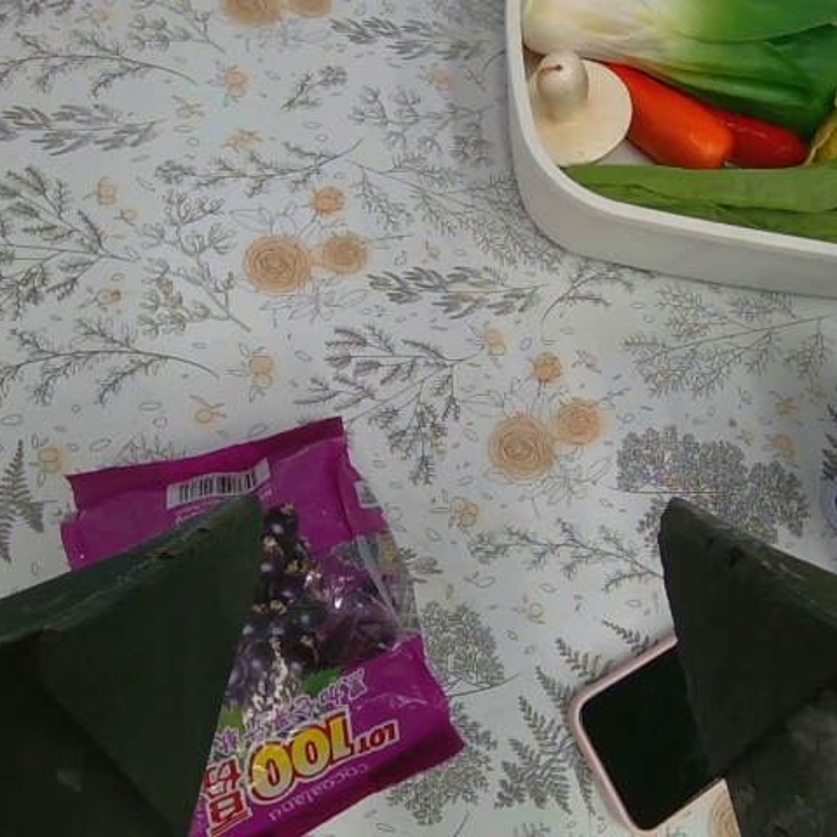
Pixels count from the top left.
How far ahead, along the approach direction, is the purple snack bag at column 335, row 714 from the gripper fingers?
about 0.5 cm

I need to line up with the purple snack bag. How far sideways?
5.0 cm left

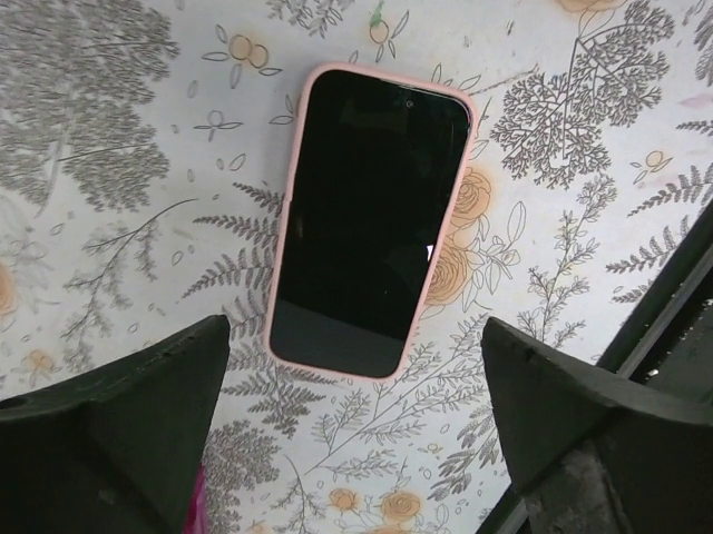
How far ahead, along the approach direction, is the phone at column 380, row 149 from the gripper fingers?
about 8.1 cm

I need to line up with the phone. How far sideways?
1.1 cm right

